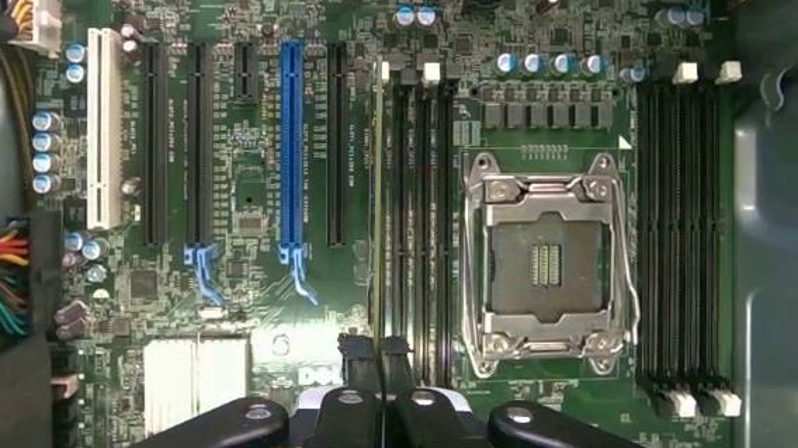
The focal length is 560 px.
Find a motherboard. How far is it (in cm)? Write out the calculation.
Pixel: (443, 152)
Edges: (36, 192), (730, 198)
Size in pixels = √((730 − 36)² + (198 − 192)²) = 694 px
Real size ≈ 31.6 cm
Depth = focal length × real size / size in pixels = 560 × 31.6 / 694 = 25.5 cm
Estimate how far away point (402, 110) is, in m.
0.25
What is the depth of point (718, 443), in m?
0.26
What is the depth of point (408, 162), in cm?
25.1
